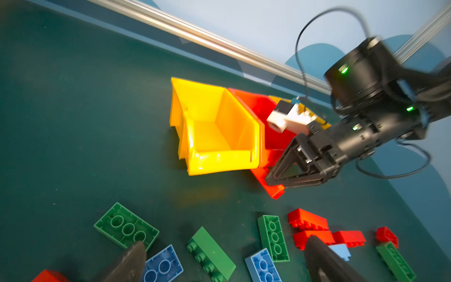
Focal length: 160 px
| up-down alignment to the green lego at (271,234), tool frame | down 129 millimetres |
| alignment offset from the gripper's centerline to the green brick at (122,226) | left 116 millimetres, down 68 millimetres |
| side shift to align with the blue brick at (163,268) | left 65 millimetres |
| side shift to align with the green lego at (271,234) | right 81 millimetres |
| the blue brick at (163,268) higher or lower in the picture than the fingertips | lower |
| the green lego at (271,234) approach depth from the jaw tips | 108 millimetres |
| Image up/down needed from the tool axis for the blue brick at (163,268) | down |
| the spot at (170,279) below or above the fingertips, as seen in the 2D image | below |
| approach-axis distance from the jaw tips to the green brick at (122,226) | 72 millimetres |
